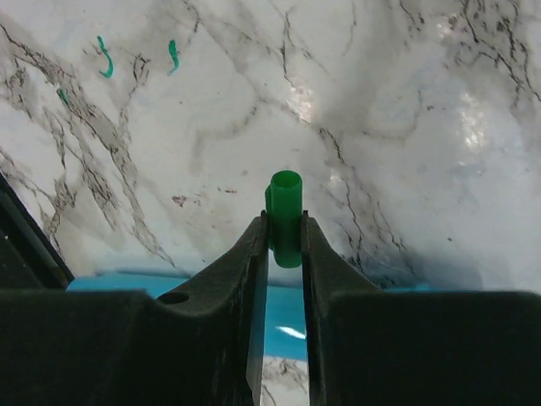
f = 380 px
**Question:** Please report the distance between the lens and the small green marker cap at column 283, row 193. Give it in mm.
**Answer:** 131 millimetres, roughly.

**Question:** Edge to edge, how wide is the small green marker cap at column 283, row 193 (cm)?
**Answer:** Maybe 1.1 centimetres.

